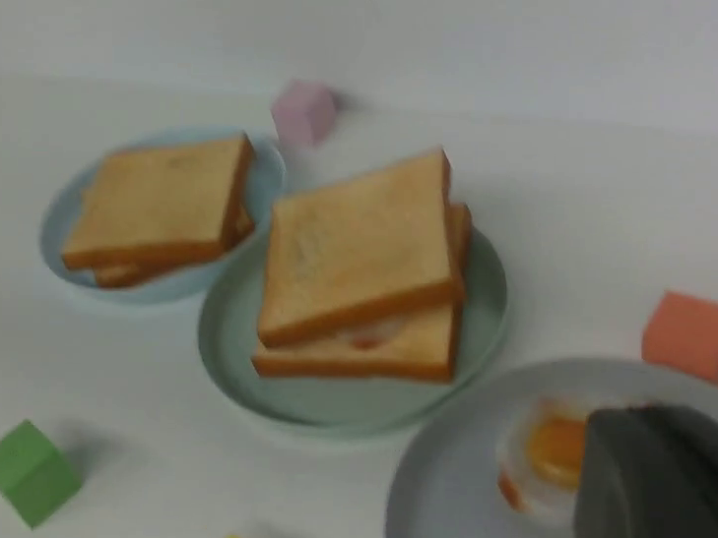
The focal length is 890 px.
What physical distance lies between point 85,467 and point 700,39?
440mm

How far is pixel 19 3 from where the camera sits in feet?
2.59

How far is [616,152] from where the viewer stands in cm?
60.4

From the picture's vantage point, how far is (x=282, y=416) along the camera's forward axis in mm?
496

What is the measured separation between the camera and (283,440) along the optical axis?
1.592 feet

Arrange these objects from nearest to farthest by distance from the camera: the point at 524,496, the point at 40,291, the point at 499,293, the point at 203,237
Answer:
the point at 524,496
the point at 499,293
the point at 203,237
the point at 40,291

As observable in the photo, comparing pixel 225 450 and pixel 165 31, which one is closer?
pixel 225 450

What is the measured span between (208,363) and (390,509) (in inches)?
6.03

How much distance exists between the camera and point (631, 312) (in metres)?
0.51

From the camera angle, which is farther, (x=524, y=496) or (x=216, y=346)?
(x=216, y=346)

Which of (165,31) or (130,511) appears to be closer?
(130,511)

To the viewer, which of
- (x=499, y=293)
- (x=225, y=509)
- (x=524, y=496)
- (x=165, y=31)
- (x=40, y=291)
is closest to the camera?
(x=524, y=496)

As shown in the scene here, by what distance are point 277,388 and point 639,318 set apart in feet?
0.67

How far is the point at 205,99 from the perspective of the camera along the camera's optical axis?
2.509 ft

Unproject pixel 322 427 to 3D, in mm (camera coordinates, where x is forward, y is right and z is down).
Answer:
(461, -19, 82)

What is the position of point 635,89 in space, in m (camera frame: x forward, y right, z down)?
(0.596, 0.178, -0.117)

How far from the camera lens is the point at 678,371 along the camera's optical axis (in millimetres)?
446

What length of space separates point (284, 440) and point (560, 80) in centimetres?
31.0

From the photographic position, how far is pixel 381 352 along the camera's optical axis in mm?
490

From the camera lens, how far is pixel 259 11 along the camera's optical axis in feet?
2.23

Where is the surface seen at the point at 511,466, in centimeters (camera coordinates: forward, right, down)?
(43.5, 7.2, 9.4)

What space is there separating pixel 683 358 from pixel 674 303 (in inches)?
1.14

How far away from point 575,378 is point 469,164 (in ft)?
0.69
